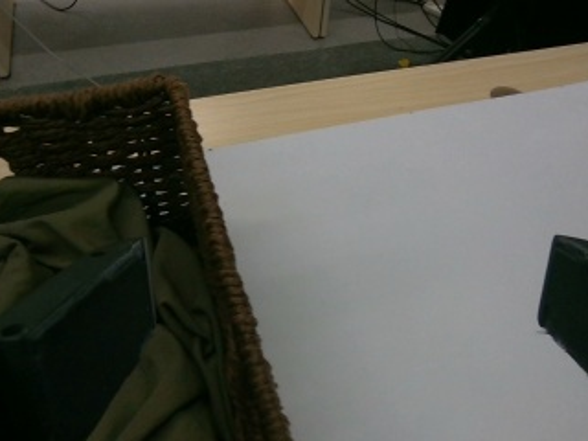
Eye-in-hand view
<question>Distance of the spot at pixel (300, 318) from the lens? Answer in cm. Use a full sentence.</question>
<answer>The spot at pixel (300, 318) lies at roughly 27.0 centimeters from the camera.</answer>
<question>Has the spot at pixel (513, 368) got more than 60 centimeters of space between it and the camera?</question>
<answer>no</answer>
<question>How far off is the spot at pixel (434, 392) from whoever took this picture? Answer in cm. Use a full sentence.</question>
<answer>The spot at pixel (434, 392) appears at a camera distance of 24.4 centimeters.</answer>
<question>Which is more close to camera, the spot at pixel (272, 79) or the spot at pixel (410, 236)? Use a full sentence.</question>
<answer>Between the spot at pixel (410, 236) and the spot at pixel (272, 79), the nearer to the camera turns out to be the spot at pixel (410, 236).</answer>
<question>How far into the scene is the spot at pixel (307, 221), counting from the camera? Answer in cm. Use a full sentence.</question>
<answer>The distance between the lens and the spot at pixel (307, 221) is 31.9 centimeters.</answer>
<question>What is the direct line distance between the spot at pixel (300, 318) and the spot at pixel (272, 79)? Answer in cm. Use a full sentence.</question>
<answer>Taking depth into account, the spot at pixel (300, 318) and the spot at pixel (272, 79) are 151.4 centimeters apart.</answer>
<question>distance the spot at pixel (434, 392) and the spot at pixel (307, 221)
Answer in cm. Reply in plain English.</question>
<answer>Straight-line distance, the spot at pixel (434, 392) to the spot at pixel (307, 221): 15.1 centimeters.</answer>
